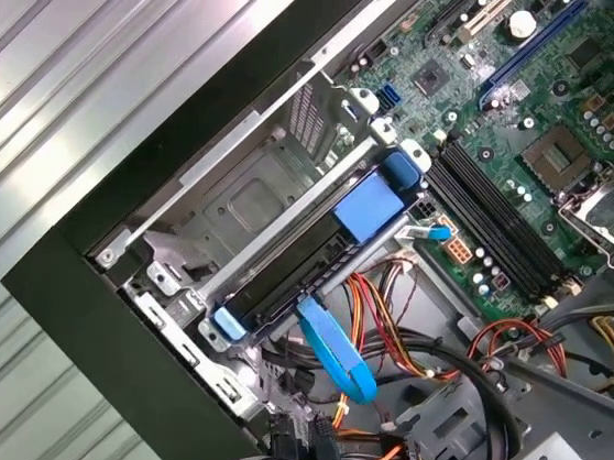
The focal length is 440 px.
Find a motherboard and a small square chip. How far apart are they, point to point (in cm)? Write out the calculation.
Motherboard: pixel (500, 83), depth ≈ 33.2 cm
Small square chip: pixel (431, 77), depth ≈ 33.2 cm
Offset in the image plane ≈ 5.3 cm
Depth offset = 33.2 − 33.2 = 0.0 cm
Distance = √(offset in the image plane² + depth offset²) = √(5.3² + 0.0²) = 5.3 cm
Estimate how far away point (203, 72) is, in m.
0.356
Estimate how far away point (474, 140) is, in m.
0.337
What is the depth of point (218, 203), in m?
0.357
